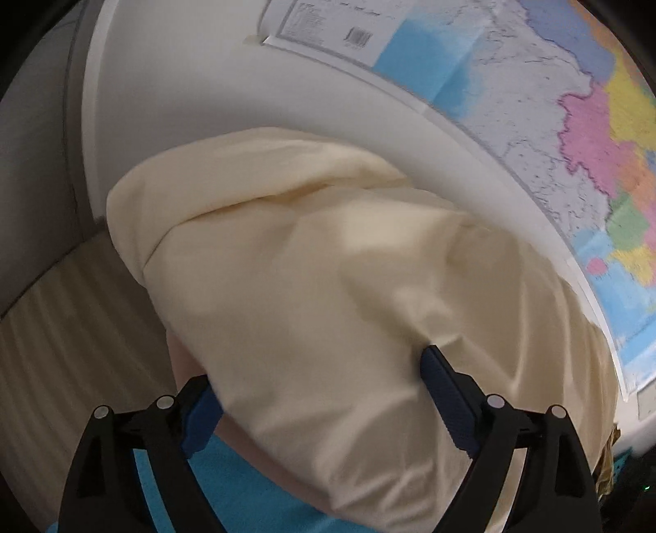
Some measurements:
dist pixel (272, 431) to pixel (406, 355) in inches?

about 2.6 inches

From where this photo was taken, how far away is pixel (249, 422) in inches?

about 2.9 inches

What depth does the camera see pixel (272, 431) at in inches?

about 2.9 inches

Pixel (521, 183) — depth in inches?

about 7.6 inches

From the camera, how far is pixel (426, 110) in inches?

about 7.9 inches

